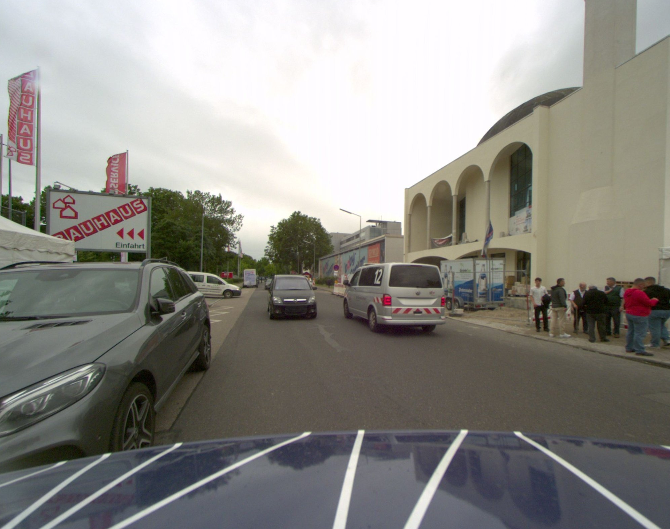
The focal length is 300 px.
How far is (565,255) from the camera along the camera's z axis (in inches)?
616

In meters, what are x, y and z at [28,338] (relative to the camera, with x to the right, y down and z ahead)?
(-2.41, 0.60, 2.64)

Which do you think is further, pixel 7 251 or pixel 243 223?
pixel 243 223

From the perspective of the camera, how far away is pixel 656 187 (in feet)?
38.7

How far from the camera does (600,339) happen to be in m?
7.52

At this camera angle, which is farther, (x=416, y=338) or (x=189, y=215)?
(x=189, y=215)

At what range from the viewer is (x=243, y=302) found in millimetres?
19827

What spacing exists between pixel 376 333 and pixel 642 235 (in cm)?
1305

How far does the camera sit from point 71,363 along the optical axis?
2170 millimetres

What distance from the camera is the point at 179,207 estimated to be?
75823mm

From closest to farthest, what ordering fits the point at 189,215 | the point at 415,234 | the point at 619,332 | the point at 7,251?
the point at 7,251
the point at 619,332
the point at 415,234
the point at 189,215

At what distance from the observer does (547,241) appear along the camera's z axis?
55.0 ft

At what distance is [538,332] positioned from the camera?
9.31 m

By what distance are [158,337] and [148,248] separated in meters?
15.7

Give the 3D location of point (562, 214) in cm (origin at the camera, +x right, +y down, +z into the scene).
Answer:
(1272, -276, 1597)

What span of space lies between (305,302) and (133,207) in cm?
1191

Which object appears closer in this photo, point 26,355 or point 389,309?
point 26,355

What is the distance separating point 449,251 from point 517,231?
6.17 metres

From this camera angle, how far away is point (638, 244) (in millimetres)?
12297

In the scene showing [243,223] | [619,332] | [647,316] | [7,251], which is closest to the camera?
[647,316]

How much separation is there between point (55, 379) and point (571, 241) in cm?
1943

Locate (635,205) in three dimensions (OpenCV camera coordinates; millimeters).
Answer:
(13458, -2627, 12546)

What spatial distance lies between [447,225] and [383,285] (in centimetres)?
3013
